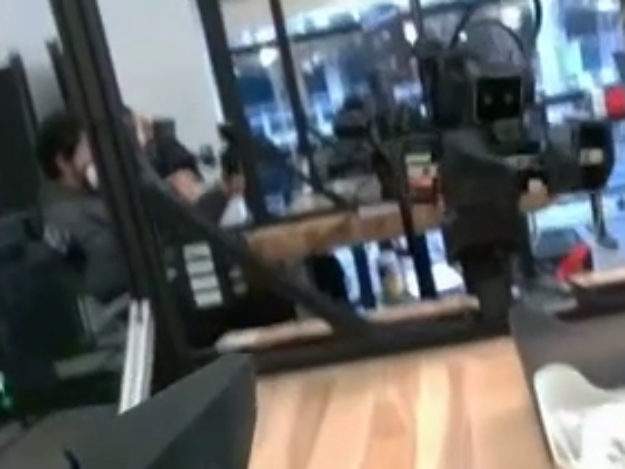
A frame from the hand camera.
Input: Could you estimate how far point (254, 21) is from the camera? No need to be exact.
Output: 288 centimetres
Input: Estimate how far from the lens point (234, 450) is. No need to be exact.
Output: 10 centimetres
Input: Camera-to-point (34, 81) range? No need to be exact.
Output: 313 centimetres
Input: What's the depth of point (265, 307) in this frame? No need to be exact.
Output: 91 centimetres
Input: Looking from the camera, how much further away is point (118, 192) than point (399, 427)? No need to be exact.
Output: 21 centimetres
Input: Please report the distance between the lens and point (494, 247). No need to be exact.
Output: 71 centimetres
Input: Distance between point (399, 427) and point (118, 192) please
No need to be exact.
Output: 40 centimetres
